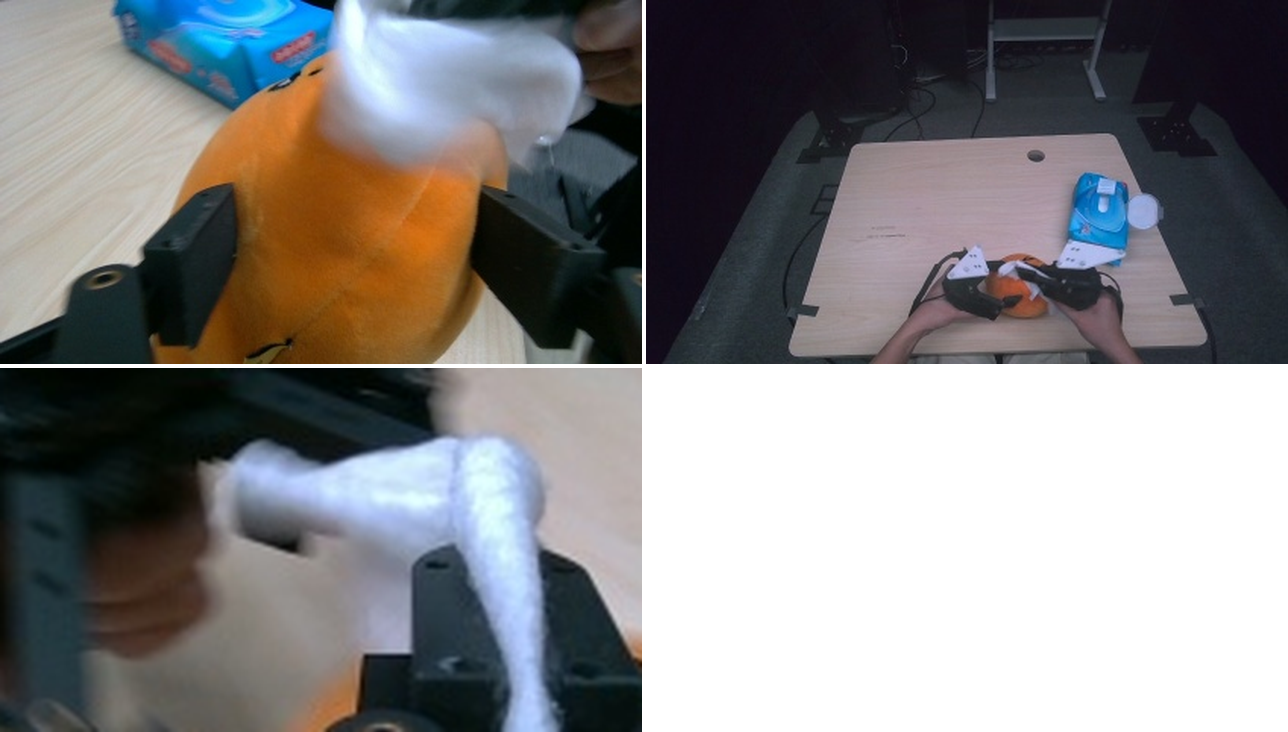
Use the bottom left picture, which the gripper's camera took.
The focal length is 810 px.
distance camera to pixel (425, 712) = 7.7 centimetres
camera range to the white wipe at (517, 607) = 8.8 centimetres
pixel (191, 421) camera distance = 16.4 centimetres
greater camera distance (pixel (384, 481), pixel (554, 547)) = pixel (554, 547)
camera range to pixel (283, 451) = 16.6 centimetres
